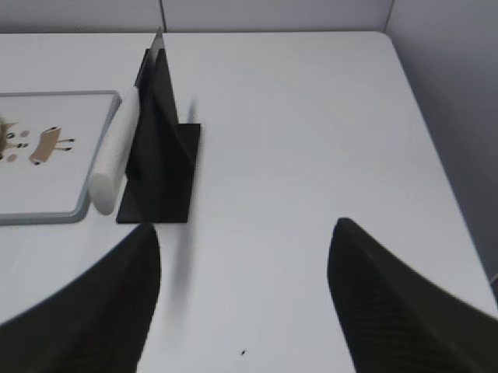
Aligning the TCP with the white knife handle requires a shift to the left.
Compared with the jaws, the black stand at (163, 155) is off to the left.
